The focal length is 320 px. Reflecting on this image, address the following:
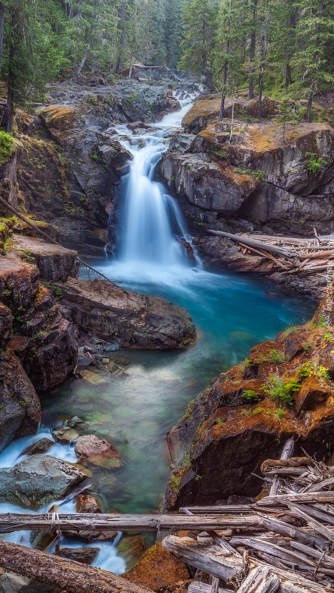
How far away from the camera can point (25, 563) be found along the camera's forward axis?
109 inches

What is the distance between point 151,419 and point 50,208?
54.6ft

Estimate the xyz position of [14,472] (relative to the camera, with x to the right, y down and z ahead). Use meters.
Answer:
(-2.74, 3.14, 5.75)

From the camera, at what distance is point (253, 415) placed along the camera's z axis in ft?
15.0

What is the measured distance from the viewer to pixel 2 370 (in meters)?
6.67

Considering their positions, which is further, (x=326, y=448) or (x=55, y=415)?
(x=55, y=415)

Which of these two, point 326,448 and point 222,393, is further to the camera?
point 222,393

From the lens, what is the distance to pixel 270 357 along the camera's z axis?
18.3 ft

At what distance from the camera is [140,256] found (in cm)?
1955

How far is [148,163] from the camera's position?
68.0ft

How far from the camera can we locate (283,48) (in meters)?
24.4

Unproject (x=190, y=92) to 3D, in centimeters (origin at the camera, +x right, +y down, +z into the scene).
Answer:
(230, -2002, 3155)

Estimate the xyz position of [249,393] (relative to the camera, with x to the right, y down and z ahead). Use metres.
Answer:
(1.26, 1.48, 4.92)

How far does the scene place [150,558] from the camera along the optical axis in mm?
3844

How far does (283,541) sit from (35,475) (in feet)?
15.3

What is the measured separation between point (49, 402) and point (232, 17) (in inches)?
1050

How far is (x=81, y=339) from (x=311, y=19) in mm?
22331

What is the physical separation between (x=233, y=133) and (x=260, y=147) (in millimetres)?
2468

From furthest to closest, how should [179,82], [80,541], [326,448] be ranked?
[179,82] → [80,541] → [326,448]

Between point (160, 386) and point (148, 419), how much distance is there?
1330mm

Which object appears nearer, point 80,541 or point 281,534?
point 281,534

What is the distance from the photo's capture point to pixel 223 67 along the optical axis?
22234 mm

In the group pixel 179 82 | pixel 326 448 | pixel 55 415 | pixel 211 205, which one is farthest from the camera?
pixel 179 82
